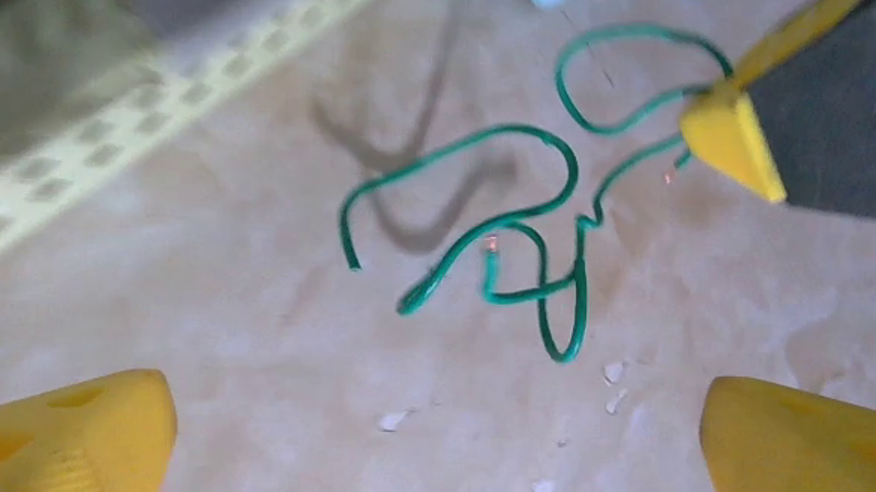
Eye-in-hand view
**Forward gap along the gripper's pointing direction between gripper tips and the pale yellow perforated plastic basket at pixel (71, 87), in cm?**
2.3 centimeters

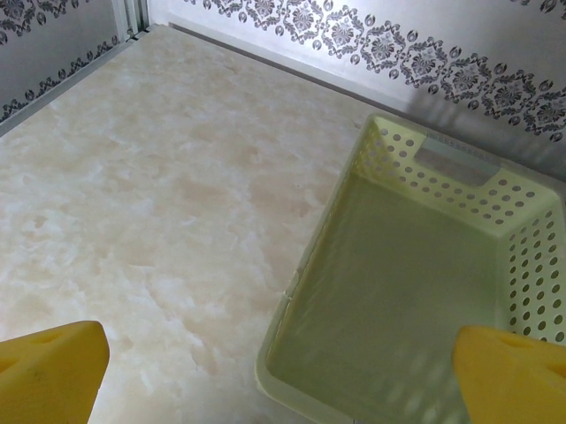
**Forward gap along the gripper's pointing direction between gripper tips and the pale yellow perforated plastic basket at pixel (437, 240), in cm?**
26.3 centimeters

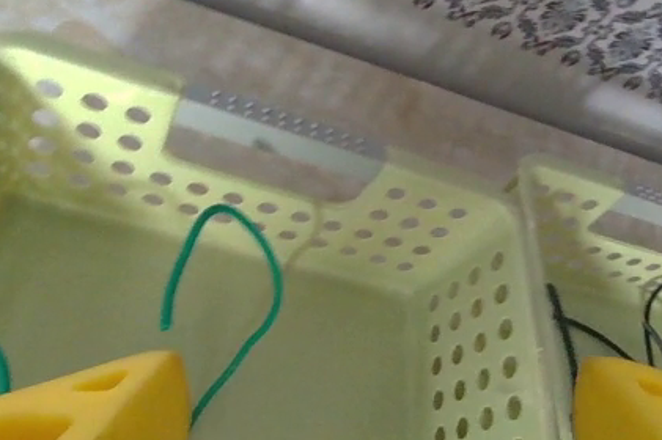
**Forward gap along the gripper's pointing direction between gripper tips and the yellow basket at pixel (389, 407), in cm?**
12.7 centimeters

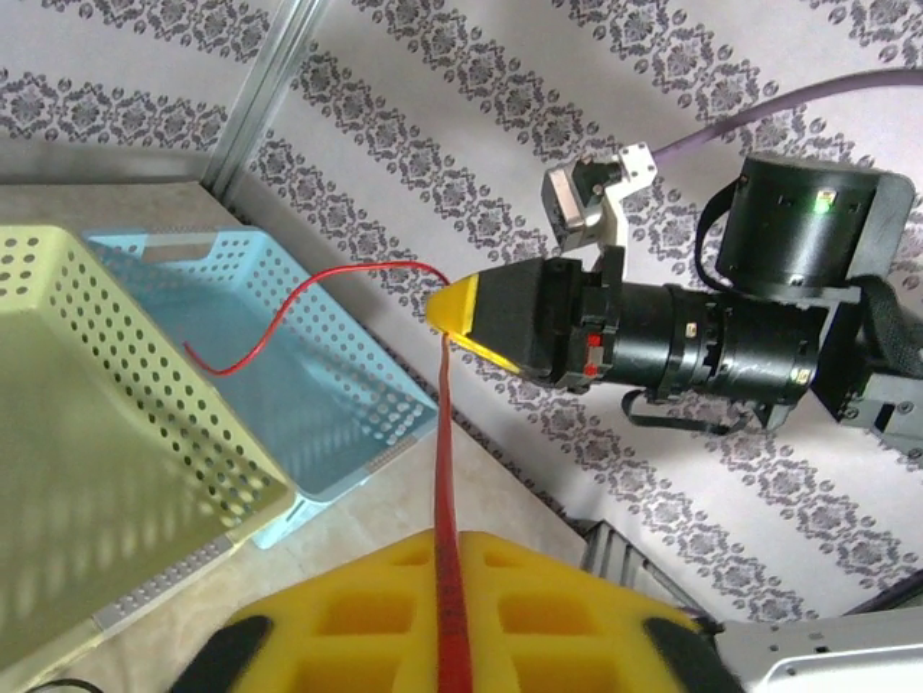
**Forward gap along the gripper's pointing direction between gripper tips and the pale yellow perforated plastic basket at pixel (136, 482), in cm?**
25.3 centimeters

